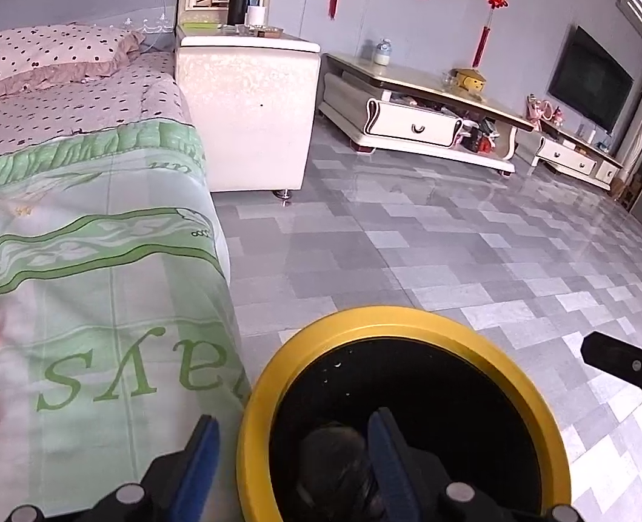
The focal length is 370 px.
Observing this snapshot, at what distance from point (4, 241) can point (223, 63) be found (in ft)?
2.961

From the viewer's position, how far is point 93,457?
0.188 meters

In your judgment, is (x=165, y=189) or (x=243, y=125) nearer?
(x=165, y=189)

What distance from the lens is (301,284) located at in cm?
107.1

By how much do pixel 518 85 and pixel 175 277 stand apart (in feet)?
11.330

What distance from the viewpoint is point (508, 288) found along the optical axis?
4.298ft

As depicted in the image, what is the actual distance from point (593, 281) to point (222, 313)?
2020 millimetres

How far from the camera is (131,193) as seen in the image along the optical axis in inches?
17.11

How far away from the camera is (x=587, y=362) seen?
0.164m

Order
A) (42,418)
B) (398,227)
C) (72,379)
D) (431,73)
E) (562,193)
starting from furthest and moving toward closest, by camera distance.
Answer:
1. (562,193)
2. (431,73)
3. (398,227)
4. (72,379)
5. (42,418)

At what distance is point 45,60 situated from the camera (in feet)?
3.318

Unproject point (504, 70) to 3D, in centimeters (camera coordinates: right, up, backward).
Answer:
(155.2, 167.8, -259.8)

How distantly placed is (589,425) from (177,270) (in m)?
1.231

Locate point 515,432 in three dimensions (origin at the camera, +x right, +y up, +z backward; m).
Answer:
(0.185, -0.148, -0.284)

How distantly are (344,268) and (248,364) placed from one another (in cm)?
47.4

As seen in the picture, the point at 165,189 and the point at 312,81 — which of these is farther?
the point at 312,81

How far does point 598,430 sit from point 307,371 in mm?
1171

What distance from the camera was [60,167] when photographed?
1.607 ft

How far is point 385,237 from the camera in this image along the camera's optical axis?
4.477 feet

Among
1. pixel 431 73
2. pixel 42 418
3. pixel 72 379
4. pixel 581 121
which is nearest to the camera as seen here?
pixel 42 418

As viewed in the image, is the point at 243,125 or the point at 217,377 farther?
the point at 243,125

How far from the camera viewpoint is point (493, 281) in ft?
4.311

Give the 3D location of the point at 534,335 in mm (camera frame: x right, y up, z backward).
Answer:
(751, -227, -1132)
